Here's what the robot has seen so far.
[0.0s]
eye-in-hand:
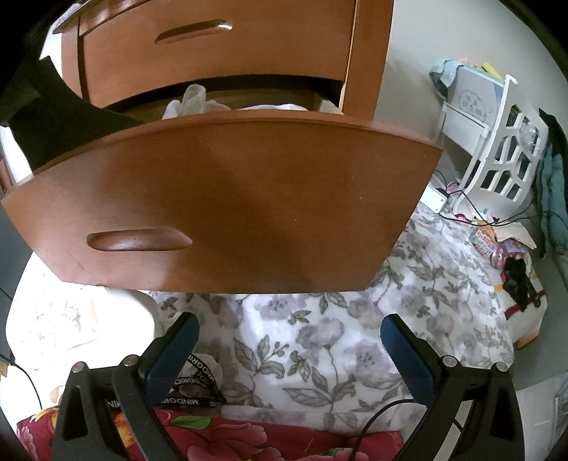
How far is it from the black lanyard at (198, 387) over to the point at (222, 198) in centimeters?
distance from the black lanyard at (198, 387) to the point at (222, 198) is roughly 20.8cm
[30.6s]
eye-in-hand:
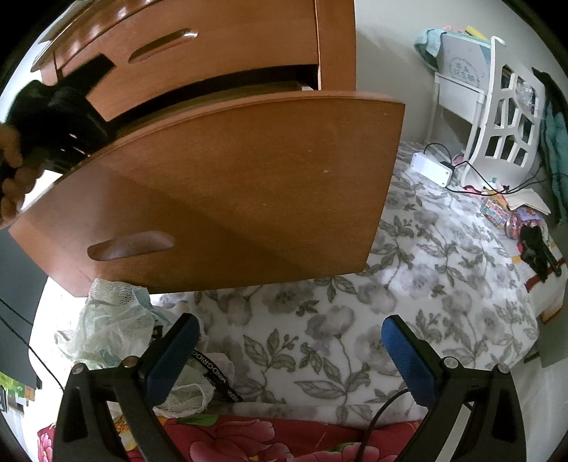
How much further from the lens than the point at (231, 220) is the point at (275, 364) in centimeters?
The point at (275, 364) sits deeper in the scene than the point at (231, 220), by 10.9cm.
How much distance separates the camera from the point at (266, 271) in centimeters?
Relative to the camera, the point at (266, 271) sits at a depth of 17.0cm.
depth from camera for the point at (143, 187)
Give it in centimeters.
In camera coordinates, the point at (143, 187) has a depth of 10.4cm.
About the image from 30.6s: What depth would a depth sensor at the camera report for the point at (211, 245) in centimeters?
Relative to the camera, the point at (211, 245) sits at a depth of 14.4cm.
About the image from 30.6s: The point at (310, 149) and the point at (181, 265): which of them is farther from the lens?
In terms of distance to the camera, between the point at (310, 149) and the point at (181, 265) the larger belongs to the point at (181, 265).
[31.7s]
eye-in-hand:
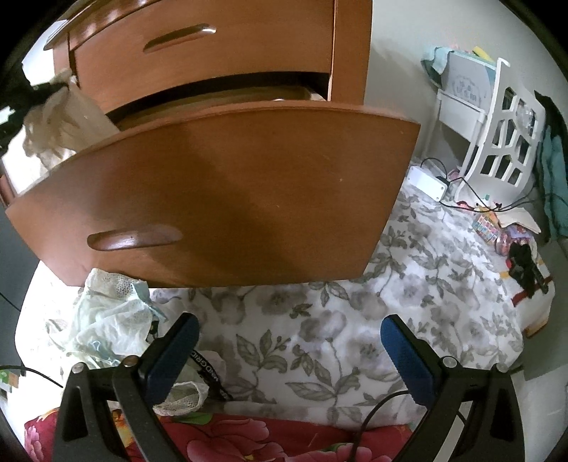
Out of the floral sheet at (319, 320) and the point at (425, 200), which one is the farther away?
Of the floral sheet at (319, 320) and the point at (425, 200), the camera is farther from the point at (425, 200).
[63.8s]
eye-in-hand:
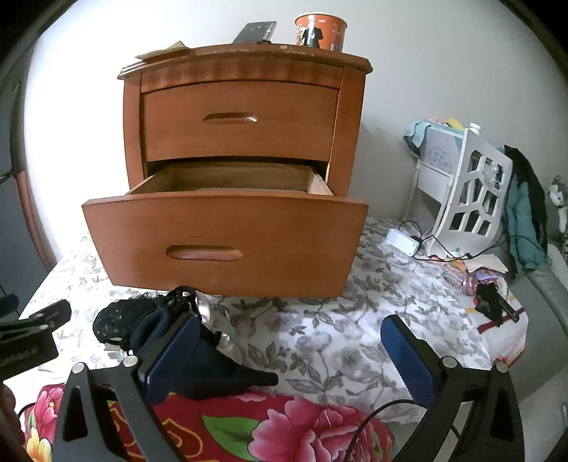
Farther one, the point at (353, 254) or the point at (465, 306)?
Of the point at (353, 254) and the point at (465, 306), the more distant from the viewpoint is the point at (465, 306).
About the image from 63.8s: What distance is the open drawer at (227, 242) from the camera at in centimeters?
Relative to the camera, the open drawer at (227, 242) sits at a depth of 24.5cm.
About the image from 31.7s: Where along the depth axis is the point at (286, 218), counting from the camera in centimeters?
The point at (286, 218) is at a depth of 13.2cm.
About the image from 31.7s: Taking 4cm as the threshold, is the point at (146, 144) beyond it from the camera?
yes
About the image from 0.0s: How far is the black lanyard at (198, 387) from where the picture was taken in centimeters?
The picture puts the black lanyard at (198, 387) at a depth of 19.1cm.
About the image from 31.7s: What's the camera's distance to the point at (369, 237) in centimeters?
The camera is separated from the point at (369, 237) by 15.0cm.
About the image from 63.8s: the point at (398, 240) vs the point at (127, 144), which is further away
Between the point at (398, 240) and the point at (127, 144), the object deeper in the scene is the point at (398, 240).
